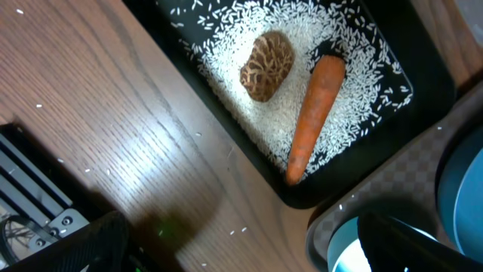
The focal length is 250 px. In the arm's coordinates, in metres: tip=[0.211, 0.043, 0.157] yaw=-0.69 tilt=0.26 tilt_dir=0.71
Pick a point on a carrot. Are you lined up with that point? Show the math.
Carrot: pixel (329, 71)
Spot straight below the gripper: (235, 140)
Error right in the picture ≈ 0.083 m
Error up in the picture ≈ 0.066 m
Picture right, in the arm's axes = (cos(yaw), sin(yaw)) = (cos(-0.69), sin(-0.69)) = (0.771, -0.637)
Picture up, in the arm's axes = (-sin(yaw), cos(yaw)) = (0.637, 0.771)
Move = error right · picture right + error up · picture up = 0.083 · (0.771, -0.637) + 0.066 · (0.637, 0.771) = (0.106, -0.002) m
New position = tip + move = (0.211, 0.043) + (0.106, -0.002) = (0.317, 0.041) m
Distance to move = √(0.106² + (-0.002)²) = 0.106 m
Lined up (within 0.02 m)? 0.106 ≥ 0.02, so no
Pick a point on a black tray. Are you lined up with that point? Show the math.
Black tray: pixel (326, 185)
Spot straight below the gripper: (235, 140)
Error right in the picture ≈ 0.094 m
Error up in the picture ≈ -0.046 m
Picture right, in the arm's axes = (cos(yaw), sin(yaw)) = (cos(-0.69), sin(-0.69)) = (0.771, -0.637)
Picture up, in the arm's axes = (-sin(yaw), cos(yaw)) = (0.637, 0.771)
Move = error right · picture right + error up · picture up = 0.094 · (0.771, -0.637) + (-0.046) · (0.637, 0.771) = (0.043, -0.095) m
New position = tip + move = (0.211, 0.043) + (0.043, -0.095) = (0.254, -0.052) m
Distance to move = √(0.043² + (-0.095)²) = 0.104 m
Lined up (within 0.02 m)? 0.104 ≥ 0.02, so no
